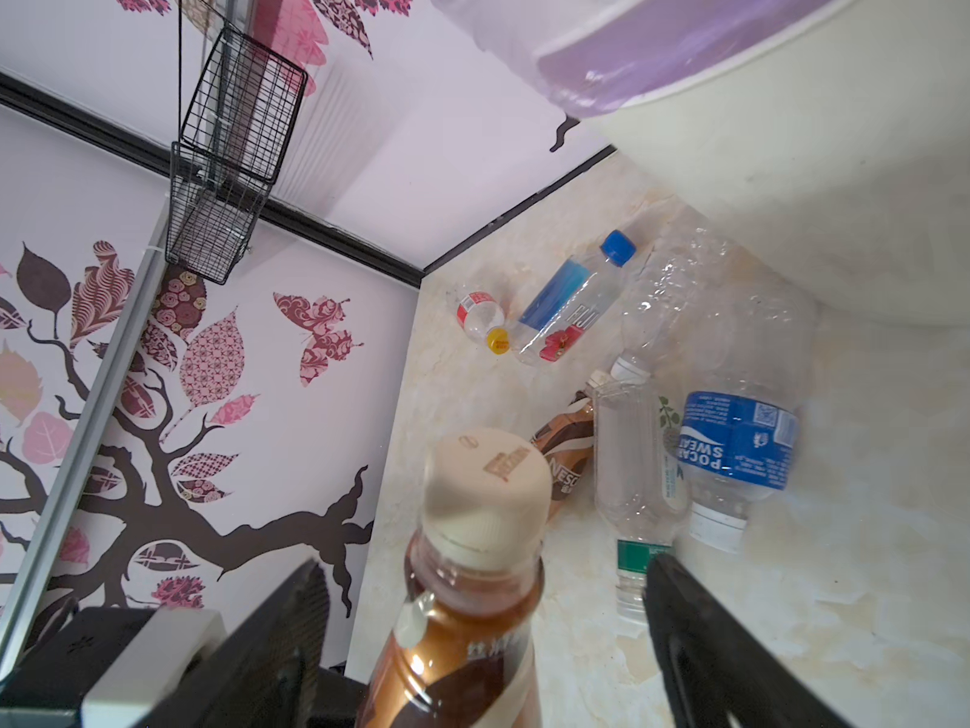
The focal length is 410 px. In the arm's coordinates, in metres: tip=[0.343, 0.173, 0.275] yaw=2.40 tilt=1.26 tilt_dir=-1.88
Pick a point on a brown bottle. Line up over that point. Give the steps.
Brown bottle: at (454, 676)
Going straight down, the gripper lands at: (495, 582)
Error right in the picture: about -0.024 m
Error up in the picture: about -0.018 m
Picture right, in the arm's axes = (cos(yaw), sin(yaw)) = (cos(2.40), sin(2.40)) = (-0.737, 0.675)
Picture up, in the arm's axes = (-sin(yaw), cos(yaw)) = (-0.675, -0.737)
Move = error right * picture right + error up * picture up = -0.024 * (-0.737, 0.675) + (-0.018) * (-0.675, -0.737) = (0.030, -0.003) m
New position = tip + move = (0.343, 0.173) + (0.030, -0.003) = (0.373, 0.170) m
Length of the move = sqrt(0.030^2 + (-0.003)^2) = 0.030 m
Lined up before the move (within 0.02 m)? 0.030 >= 0.02, so no
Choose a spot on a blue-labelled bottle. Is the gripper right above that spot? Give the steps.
Blue-labelled bottle: at (588, 281)
Going straight down, the gripper lands at: (495, 582)
Error right in the picture: about -0.105 m (as if seen from straight overhead; perspective puts the point's pixel right of the landing spot)
Error up in the picture: about 0.282 m
Picture right, in the arm's axes = (cos(yaw), sin(yaw)) = (cos(2.40), sin(2.40)) = (-0.737, 0.675)
Picture up, in the arm's axes = (-sin(yaw), cos(yaw)) = (-0.675, -0.737)
Move = error right * picture right + error up * picture up = -0.105 * (-0.737, 0.675) + 0.282 * (-0.675, -0.737) = (-0.113, -0.279) m
New position = tip + move = (0.343, 0.173) + (-0.113, -0.279) = (0.230, -0.106) m
Length of the move = sqrt((-0.113)^2 + (-0.279)^2) = 0.301 m
Lined up (within 0.02 m)? 0.301 >= 0.02, so no
